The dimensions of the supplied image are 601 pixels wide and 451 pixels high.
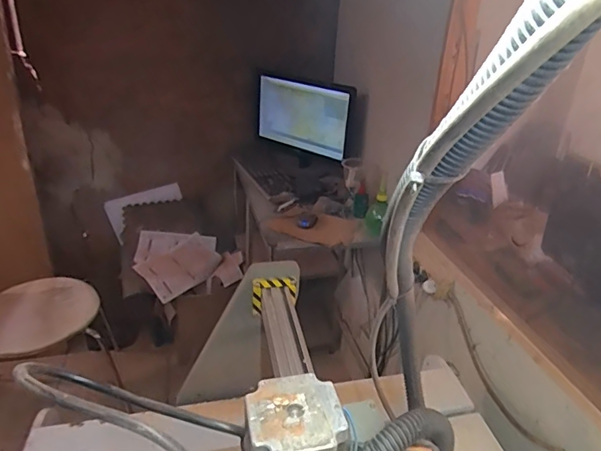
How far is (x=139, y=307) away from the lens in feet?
6.448

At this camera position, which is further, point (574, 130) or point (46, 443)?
point (574, 130)

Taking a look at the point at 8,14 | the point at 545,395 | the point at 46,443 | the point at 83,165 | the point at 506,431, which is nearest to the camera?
the point at 46,443

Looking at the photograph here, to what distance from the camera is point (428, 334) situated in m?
1.170

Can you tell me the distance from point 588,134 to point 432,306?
139.9 centimetres

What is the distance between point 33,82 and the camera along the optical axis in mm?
1623

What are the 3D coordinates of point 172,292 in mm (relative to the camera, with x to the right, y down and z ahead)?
(-456, 238, 1693)

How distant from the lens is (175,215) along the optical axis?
1.929m

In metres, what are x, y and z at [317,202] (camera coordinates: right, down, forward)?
(0.054, -0.073, 1.477)

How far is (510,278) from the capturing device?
117.5cm

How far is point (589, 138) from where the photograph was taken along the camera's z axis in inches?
79.70

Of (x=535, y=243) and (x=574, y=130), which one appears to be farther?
(x=574, y=130)

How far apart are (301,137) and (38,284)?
1.043 m

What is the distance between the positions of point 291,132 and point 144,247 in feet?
2.365

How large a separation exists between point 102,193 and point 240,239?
1.894 feet

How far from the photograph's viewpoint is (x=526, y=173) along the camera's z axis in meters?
2.100

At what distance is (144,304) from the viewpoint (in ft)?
6.443

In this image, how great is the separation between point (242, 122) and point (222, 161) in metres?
0.171

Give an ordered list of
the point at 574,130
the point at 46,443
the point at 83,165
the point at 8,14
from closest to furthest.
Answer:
the point at 46,443
the point at 8,14
the point at 83,165
the point at 574,130

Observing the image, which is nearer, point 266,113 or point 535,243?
point 535,243

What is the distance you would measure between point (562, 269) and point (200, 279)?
3.944 feet

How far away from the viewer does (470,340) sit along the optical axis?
101.1cm

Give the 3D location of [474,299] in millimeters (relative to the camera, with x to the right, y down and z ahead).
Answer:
(389, 164, 1013)
